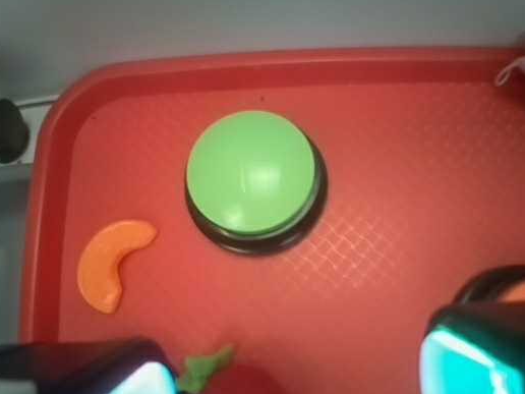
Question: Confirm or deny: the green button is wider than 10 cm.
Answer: no

